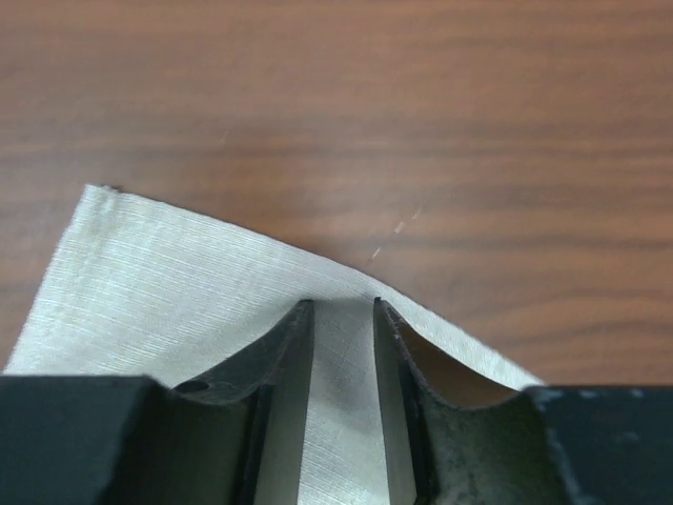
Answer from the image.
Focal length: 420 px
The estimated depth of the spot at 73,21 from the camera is 130 millimeters.
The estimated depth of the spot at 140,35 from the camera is 134 millimeters.
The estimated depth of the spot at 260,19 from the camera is 141 millimeters.
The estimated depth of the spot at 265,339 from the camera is 103 millimeters.
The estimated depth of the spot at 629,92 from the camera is 173 millimeters.
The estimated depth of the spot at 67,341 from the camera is 140 millimeters.
